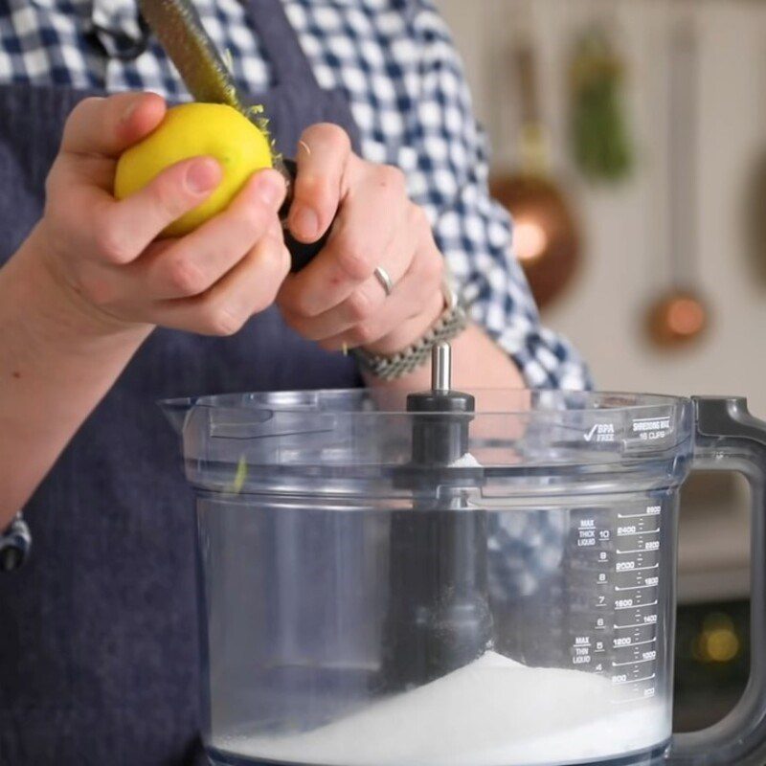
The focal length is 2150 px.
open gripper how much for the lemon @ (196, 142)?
It measures about 65 mm.
